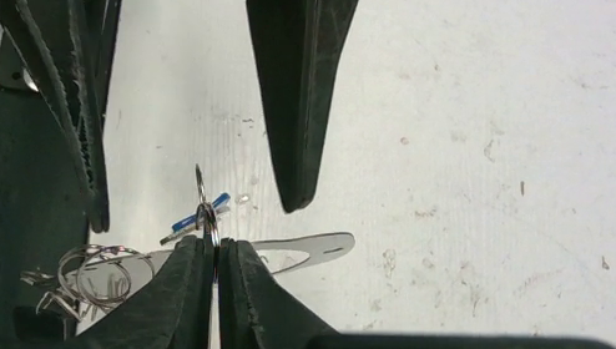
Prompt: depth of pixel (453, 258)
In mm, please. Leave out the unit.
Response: 446

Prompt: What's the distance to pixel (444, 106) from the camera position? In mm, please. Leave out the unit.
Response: 480

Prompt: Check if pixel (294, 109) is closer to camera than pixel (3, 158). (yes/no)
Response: yes

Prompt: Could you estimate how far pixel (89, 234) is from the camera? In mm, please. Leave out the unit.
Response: 363

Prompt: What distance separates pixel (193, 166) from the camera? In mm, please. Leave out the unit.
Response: 398

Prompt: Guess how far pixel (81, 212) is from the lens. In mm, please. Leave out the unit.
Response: 362

